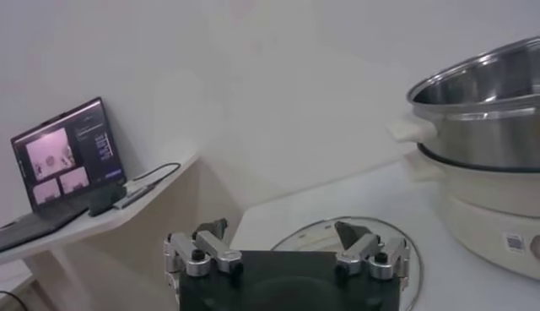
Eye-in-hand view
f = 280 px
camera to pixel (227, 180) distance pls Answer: 79.6 centimeters.
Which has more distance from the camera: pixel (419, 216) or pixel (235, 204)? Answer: Pixel (235, 204).
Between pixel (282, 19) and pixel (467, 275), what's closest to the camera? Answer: Pixel (467, 275).
